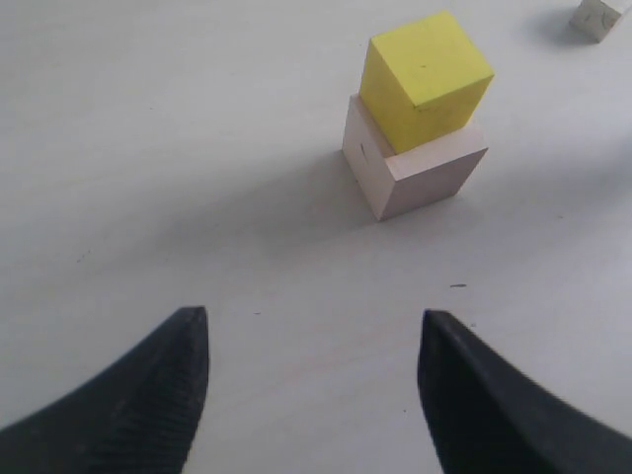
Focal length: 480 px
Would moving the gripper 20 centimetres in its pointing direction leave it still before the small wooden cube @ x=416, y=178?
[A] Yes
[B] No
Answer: [A] Yes
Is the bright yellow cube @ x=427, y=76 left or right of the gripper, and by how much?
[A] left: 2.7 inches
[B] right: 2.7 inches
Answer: [B] right: 2.7 inches
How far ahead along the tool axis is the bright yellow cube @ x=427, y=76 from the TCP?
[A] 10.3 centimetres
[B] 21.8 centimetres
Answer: [B] 21.8 centimetres
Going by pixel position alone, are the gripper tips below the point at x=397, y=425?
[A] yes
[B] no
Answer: [B] no
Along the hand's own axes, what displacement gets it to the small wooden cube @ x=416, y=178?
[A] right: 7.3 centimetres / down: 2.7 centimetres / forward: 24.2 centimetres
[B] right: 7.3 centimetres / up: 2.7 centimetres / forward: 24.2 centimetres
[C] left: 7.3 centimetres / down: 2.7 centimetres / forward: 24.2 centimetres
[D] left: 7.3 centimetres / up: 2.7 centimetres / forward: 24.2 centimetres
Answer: [A] right: 7.3 centimetres / down: 2.7 centimetres / forward: 24.2 centimetres
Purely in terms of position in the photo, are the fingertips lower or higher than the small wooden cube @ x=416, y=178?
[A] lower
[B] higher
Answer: [A] lower
